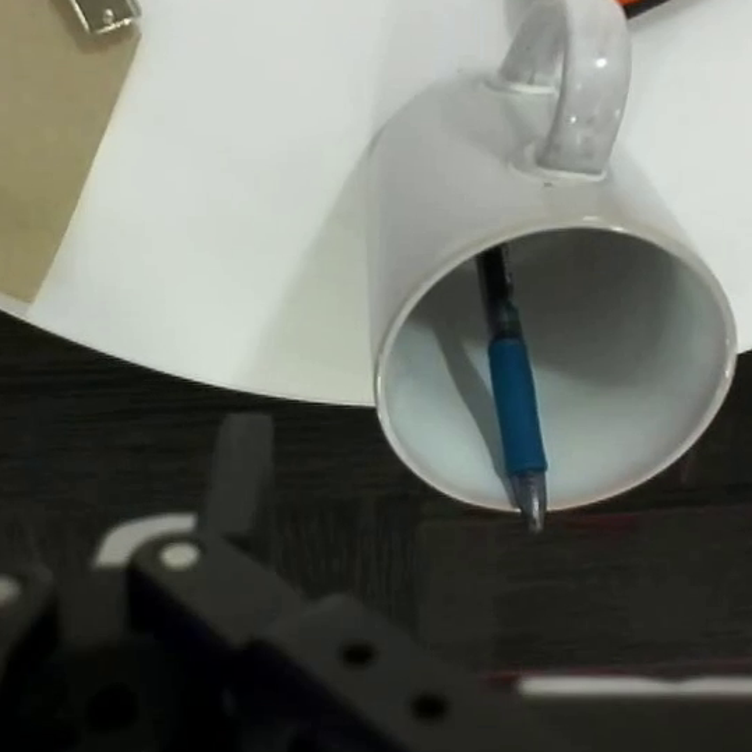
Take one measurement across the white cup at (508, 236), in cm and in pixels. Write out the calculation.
True span ≈ 13.6 cm
Opposite edges: (451, 79), (604, 499)
Apparent span = √((604 - 451)² + (499 - 79)²) = 447 px
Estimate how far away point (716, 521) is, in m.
1.469
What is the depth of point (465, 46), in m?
0.333
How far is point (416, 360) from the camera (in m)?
0.273
